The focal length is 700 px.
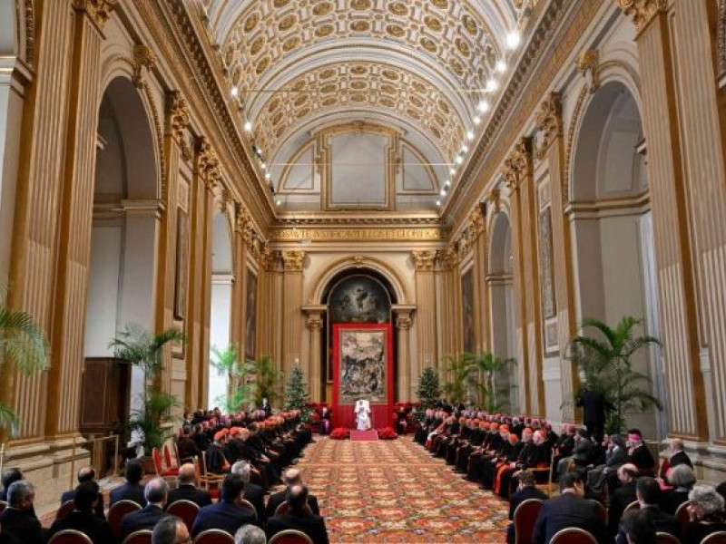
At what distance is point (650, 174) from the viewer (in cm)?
916

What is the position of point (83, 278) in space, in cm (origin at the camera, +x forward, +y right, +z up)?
(870, -348, -8)

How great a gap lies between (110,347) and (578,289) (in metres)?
7.95

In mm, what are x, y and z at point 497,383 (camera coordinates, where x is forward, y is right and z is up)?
(19344, 3721, -3069)

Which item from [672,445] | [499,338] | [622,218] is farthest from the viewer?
[499,338]

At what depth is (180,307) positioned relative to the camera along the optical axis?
13797 millimetres

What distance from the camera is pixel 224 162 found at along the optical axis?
60.7 ft

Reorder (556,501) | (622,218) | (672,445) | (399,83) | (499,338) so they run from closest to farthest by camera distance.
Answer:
(556,501), (672,445), (622,218), (499,338), (399,83)

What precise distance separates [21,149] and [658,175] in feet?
24.6

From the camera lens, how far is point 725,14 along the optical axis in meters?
7.48

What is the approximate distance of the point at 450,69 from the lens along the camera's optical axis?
2112 centimetres

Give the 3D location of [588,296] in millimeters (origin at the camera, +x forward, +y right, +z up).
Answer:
(12125, 3903, -416)

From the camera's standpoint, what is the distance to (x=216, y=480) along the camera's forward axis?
9117mm

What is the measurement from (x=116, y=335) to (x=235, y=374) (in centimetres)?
750

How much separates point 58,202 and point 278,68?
48.1 ft

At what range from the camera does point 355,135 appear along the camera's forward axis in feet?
91.4

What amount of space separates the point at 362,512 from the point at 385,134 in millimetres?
20960

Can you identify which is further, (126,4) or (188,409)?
(188,409)

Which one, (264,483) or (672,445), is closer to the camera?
(672,445)

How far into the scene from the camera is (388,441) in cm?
2166

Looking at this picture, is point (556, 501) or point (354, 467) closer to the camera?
point (556, 501)

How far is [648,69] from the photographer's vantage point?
905 centimetres

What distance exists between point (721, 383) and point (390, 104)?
20.2 meters
